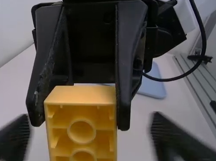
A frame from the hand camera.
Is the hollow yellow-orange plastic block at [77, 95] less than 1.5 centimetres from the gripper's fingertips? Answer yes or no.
no
